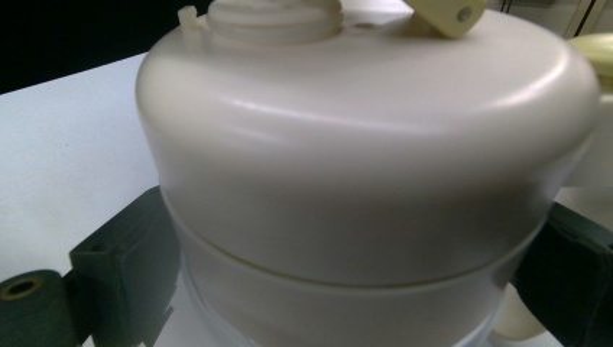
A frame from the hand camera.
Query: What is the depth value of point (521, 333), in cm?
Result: 11.3 cm.
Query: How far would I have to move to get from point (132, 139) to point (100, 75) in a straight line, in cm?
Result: 17.3 cm.
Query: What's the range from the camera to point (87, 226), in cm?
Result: 17.7 cm.
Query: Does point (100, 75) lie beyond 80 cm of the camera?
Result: No.
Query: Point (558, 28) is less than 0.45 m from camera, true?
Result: No.
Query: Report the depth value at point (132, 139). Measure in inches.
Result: 9.8 in.
